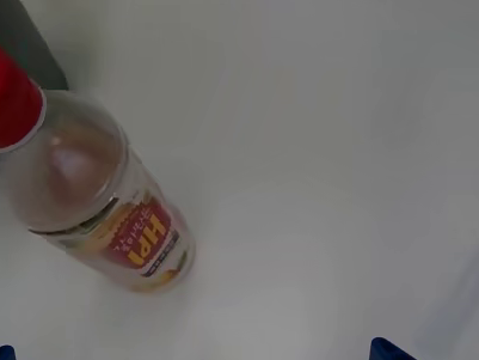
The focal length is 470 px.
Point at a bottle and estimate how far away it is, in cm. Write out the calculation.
Pixel: (73, 175)
Opposite edges: (17, 217), (112, 118)
Apparent size = sqrt((112 - 17)**2 + (217 - 118)**2) = 137 px
True size ~ 6.0 cm
Depth = focal length * true size / apparent size = 470 * 6.0 / 137 = 20.6 cm
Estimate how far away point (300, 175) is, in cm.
34.4
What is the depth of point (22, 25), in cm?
34.0
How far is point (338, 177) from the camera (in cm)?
33.7
